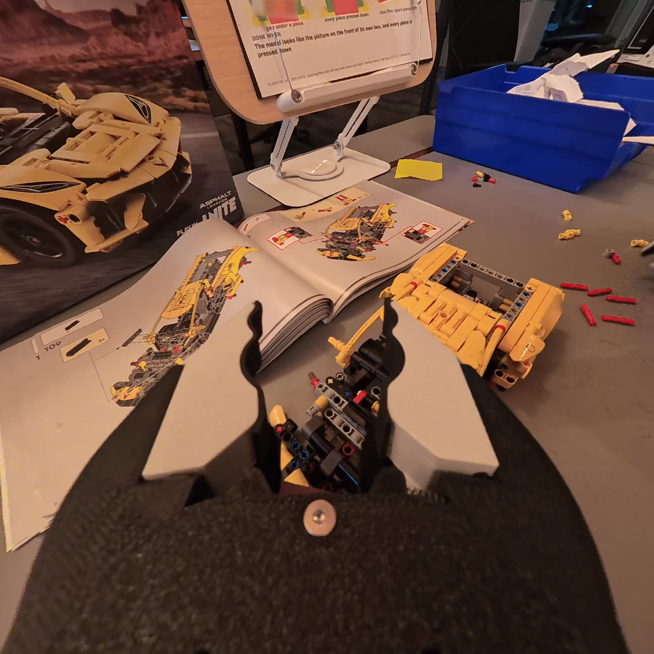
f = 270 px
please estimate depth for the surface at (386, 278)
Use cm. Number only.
30.1
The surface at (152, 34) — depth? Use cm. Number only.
25.0
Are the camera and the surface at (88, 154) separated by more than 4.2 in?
Yes.
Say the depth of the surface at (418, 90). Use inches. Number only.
134.0
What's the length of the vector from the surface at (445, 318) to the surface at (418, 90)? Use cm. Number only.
448.1
